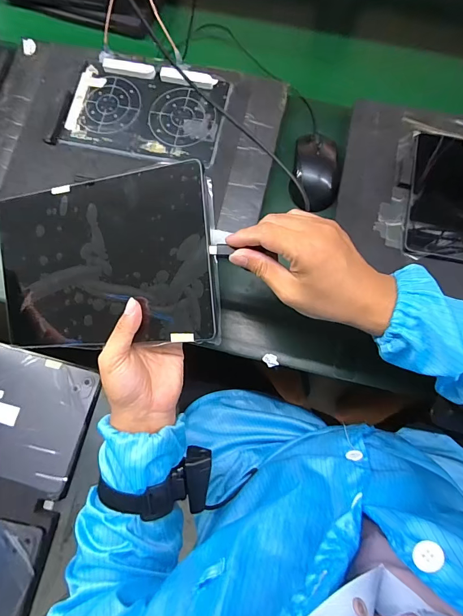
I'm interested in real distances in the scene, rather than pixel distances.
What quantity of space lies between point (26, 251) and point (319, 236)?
315mm

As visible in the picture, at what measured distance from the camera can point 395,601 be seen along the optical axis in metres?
0.241

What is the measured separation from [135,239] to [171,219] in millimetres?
43

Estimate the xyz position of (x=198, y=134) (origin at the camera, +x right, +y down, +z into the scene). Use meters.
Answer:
(-0.042, -0.231, 0.473)

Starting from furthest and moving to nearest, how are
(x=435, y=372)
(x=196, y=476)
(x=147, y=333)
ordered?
1. (x=196, y=476)
2. (x=147, y=333)
3. (x=435, y=372)

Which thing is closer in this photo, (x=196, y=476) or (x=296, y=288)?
(x=296, y=288)

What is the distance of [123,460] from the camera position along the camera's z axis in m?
0.349

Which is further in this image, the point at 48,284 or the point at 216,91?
the point at 216,91

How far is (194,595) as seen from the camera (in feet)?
0.863

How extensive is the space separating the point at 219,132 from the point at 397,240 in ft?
0.886

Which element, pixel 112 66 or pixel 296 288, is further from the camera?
pixel 112 66

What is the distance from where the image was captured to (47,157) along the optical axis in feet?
1.585

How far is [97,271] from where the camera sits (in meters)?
0.370

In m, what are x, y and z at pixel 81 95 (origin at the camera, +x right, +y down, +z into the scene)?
(-0.203, -0.291, 0.496)

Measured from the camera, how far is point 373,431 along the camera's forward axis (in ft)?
1.681

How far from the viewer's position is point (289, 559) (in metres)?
0.288

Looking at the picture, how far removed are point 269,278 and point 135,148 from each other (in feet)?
0.964

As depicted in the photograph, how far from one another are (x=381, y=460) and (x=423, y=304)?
0.703 ft

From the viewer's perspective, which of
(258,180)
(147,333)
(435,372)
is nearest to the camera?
(435,372)

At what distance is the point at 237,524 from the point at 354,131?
479 millimetres

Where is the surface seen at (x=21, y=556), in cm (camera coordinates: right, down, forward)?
(-26.3, 31.4, 46.1)

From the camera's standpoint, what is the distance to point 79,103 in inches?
19.41

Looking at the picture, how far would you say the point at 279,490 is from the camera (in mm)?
378
